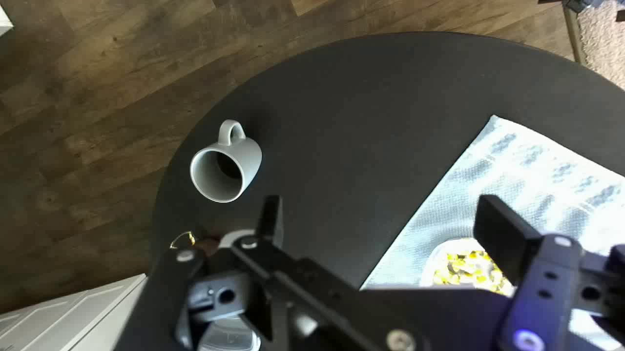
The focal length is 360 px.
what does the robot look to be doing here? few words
handling items on a table
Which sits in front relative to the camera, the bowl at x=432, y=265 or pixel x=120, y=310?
bowl at x=432, y=265
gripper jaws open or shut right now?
The gripper jaws are open.
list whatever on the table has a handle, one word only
mug
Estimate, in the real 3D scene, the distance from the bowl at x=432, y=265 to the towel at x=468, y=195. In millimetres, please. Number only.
136
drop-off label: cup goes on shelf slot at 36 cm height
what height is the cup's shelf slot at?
36 cm
